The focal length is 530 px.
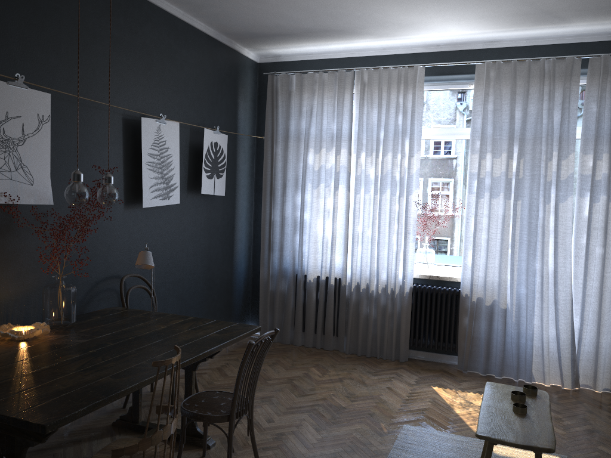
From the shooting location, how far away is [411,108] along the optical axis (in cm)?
488

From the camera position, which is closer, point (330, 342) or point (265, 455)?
point (265, 455)

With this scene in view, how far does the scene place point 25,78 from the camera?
3.03 metres

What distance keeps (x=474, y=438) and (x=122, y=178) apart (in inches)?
118

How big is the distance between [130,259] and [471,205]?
295 cm

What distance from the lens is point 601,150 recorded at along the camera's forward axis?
4.33 meters

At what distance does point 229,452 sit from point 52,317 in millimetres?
1250

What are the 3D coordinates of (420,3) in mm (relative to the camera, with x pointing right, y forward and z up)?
(862, 3949, 1744)

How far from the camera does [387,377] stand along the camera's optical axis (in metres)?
4.57

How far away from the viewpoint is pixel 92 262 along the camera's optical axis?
3.60 m

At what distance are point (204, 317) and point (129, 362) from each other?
255cm

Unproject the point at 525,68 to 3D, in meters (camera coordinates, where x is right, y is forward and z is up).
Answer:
(1.88, 4.54, 1.45)

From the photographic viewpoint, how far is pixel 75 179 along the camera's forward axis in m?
2.53

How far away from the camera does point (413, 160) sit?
4898mm

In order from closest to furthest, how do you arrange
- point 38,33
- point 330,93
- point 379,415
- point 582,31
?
point 38,33, point 379,415, point 582,31, point 330,93

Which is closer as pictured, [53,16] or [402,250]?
[53,16]

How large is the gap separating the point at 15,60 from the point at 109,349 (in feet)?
5.61

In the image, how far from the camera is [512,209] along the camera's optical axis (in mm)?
4636

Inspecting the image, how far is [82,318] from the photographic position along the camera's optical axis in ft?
10.7

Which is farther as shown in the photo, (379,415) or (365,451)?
(379,415)

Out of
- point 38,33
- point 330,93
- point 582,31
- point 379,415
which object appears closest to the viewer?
point 38,33

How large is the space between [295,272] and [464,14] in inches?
111

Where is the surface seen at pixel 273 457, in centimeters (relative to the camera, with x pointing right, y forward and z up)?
(-19, 309, -128)
